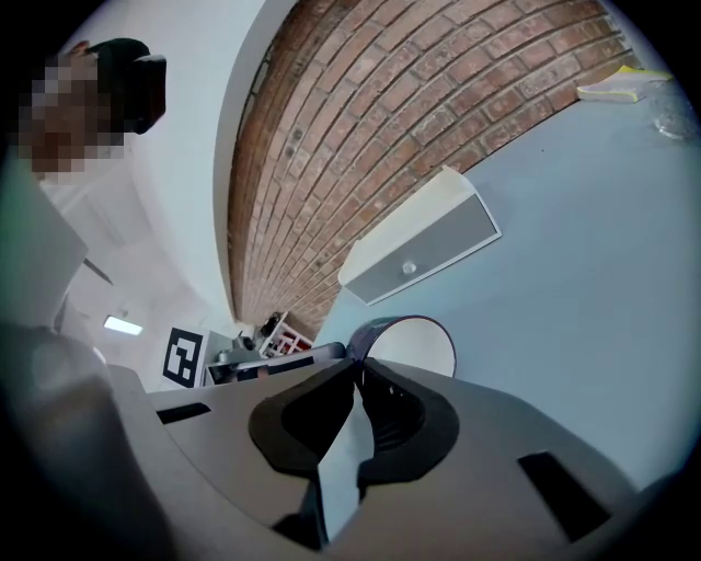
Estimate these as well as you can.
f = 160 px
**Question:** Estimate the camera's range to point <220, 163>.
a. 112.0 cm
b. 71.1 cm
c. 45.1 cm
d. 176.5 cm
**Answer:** c

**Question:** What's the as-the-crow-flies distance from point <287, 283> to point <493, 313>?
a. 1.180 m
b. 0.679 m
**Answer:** a

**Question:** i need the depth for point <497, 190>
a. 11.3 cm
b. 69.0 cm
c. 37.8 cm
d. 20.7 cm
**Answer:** d

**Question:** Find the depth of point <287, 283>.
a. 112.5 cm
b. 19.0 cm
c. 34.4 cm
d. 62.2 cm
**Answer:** a

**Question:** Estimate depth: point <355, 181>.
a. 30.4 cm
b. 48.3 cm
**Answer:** b

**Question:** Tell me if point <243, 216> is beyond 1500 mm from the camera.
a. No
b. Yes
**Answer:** a

